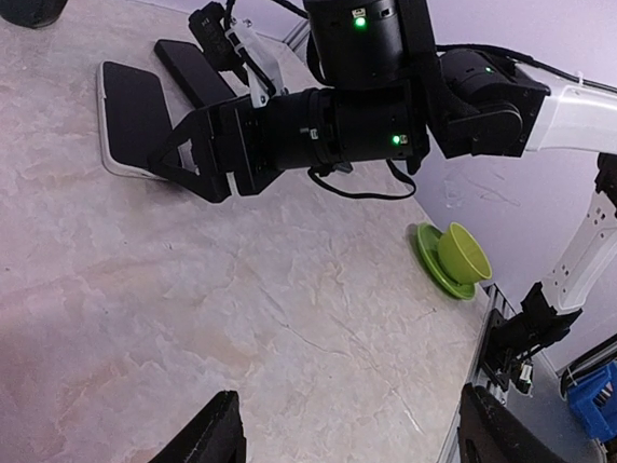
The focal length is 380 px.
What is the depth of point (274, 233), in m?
0.370
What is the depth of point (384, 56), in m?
0.208
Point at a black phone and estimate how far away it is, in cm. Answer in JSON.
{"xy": [133, 110], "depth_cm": 30.6}
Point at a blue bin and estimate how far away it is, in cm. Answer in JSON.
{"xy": [602, 421], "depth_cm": 62.3}
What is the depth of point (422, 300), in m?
0.501
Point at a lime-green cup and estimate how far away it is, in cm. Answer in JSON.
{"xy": [464, 259], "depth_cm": 56.2}
